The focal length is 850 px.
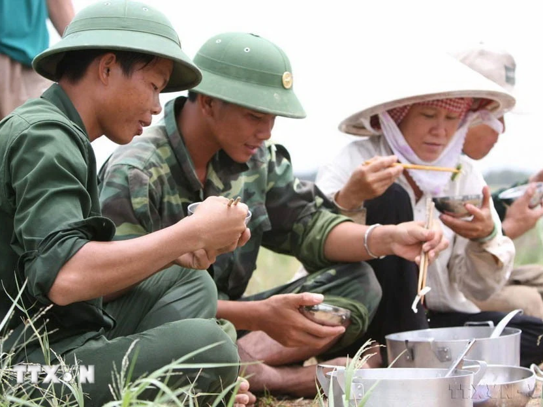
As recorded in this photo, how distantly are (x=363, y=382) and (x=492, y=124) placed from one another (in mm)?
2622

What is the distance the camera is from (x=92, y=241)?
2329mm

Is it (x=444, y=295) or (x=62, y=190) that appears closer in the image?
(x=62, y=190)

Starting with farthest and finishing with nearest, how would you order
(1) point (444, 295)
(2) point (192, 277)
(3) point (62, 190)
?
(1) point (444, 295) > (2) point (192, 277) > (3) point (62, 190)

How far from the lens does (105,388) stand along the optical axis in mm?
2454

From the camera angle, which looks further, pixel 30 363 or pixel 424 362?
pixel 424 362

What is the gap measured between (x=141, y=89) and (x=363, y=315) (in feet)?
5.25

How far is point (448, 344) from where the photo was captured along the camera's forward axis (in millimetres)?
3098

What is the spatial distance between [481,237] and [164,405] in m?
2.32

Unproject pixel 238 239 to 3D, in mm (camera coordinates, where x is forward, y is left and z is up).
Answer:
(2649, 102, -111)

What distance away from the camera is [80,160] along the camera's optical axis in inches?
93.8

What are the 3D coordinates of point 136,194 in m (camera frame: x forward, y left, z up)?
(3.26, 0.52, 0.03)

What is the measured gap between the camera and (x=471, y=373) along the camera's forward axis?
2.49 meters

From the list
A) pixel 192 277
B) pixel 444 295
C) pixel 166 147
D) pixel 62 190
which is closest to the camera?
pixel 62 190

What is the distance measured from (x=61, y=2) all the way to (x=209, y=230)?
213cm

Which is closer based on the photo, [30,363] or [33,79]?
[30,363]

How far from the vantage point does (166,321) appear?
2.82 meters

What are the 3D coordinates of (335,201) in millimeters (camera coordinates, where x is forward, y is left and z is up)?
(4108, -307, 8)

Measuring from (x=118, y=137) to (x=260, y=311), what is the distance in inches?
43.9

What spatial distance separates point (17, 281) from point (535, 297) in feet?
10.3

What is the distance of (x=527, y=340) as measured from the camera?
4138 mm

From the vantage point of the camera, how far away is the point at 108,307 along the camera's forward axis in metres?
2.91

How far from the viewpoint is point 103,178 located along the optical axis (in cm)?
335
